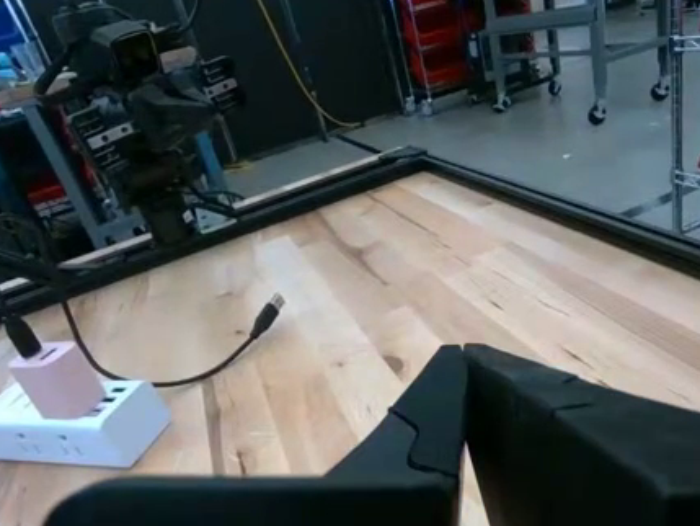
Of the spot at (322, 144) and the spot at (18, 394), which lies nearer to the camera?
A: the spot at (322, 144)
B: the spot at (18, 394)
B

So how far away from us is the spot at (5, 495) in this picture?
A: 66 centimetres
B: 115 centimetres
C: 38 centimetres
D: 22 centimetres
C

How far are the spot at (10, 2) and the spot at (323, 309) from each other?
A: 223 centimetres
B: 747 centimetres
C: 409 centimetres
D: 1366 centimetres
C

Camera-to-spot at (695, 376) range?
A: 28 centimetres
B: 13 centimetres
A

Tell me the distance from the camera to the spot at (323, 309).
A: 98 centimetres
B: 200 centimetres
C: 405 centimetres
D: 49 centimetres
D

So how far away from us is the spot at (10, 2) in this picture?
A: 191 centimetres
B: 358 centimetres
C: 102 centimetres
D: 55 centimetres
B

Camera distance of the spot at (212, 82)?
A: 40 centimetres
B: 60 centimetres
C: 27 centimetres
B

